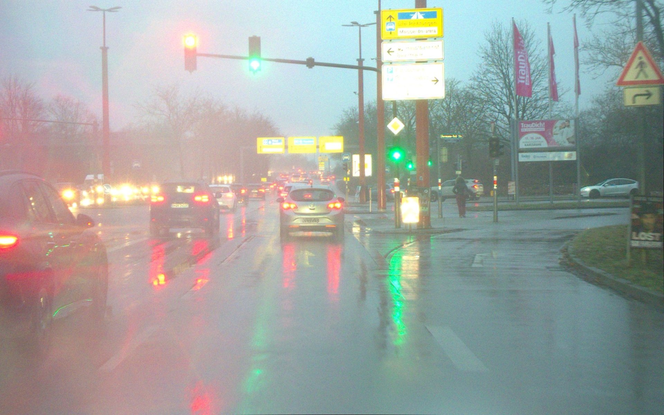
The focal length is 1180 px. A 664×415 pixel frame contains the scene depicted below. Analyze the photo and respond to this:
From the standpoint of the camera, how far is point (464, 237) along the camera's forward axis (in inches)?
1423

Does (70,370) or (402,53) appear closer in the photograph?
(70,370)

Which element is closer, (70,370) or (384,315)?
(70,370)

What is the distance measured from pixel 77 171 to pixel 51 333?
63.6m

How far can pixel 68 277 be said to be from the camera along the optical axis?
864 cm

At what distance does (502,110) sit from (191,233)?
10.9 m

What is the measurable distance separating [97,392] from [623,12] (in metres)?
13.4

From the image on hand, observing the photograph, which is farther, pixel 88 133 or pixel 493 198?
pixel 88 133

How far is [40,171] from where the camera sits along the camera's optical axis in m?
8.77

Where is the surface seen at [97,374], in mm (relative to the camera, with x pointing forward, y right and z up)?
(9247, -1811, -1325)

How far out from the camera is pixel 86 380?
347 inches

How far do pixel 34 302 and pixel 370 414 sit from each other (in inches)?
1173

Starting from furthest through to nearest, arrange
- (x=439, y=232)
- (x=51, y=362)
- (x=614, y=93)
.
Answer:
(x=439, y=232) > (x=614, y=93) > (x=51, y=362)

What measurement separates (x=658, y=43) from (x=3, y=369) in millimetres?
13868

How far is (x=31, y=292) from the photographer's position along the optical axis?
8773mm

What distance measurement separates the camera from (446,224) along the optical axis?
119 feet

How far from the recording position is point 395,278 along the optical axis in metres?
36.2

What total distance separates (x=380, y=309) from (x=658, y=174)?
63.7 ft

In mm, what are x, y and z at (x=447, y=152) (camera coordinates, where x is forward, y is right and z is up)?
(37975, 3779, 1623)

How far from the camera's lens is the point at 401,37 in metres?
38.0

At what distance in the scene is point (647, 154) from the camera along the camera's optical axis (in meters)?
19.6

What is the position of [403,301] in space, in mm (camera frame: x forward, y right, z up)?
(36093, 2253, -2981)

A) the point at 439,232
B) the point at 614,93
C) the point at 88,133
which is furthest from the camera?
the point at 88,133
